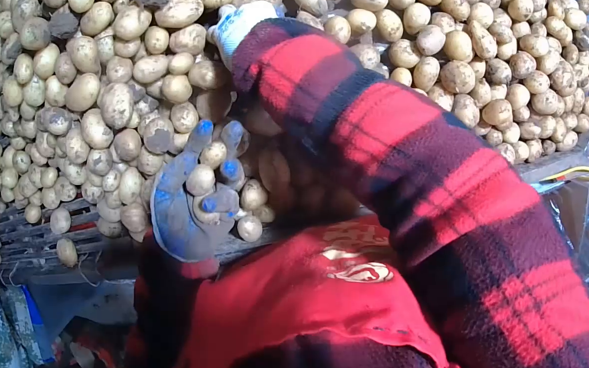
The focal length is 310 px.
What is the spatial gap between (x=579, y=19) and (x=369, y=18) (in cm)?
44.6

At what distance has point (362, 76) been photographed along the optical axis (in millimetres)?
226

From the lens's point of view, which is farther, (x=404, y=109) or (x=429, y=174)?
(x=404, y=109)

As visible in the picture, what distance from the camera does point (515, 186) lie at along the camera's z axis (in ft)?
0.491

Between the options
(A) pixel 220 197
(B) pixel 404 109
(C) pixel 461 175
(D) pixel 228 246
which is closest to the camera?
(C) pixel 461 175

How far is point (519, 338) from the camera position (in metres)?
0.111

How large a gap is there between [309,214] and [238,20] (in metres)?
0.300

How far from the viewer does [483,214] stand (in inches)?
5.99

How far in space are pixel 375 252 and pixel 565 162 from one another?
1.689 ft

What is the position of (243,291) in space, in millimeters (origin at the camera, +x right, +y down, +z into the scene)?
(-46, 94, 253)

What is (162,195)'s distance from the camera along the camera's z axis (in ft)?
0.960

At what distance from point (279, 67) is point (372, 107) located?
0.081 metres

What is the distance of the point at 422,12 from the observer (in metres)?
0.354

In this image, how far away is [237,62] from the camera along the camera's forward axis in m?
0.257

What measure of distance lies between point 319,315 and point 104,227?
47.8 centimetres

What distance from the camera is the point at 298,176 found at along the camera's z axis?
44.3cm

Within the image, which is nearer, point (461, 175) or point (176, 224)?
point (461, 175)

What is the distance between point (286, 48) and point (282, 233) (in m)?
0.317

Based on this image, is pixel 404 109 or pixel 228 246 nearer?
pixel 404 109

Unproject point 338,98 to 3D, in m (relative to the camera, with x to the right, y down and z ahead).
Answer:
(0.033, -0.065, 0.222)

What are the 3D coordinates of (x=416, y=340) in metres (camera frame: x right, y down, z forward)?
(0.060, 0.083, 0.135)

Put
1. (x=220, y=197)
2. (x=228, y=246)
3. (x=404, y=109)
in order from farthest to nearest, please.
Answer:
(x=228, y=246) > (x=220, y=197) > (x=404, y=109)

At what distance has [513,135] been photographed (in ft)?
1.383
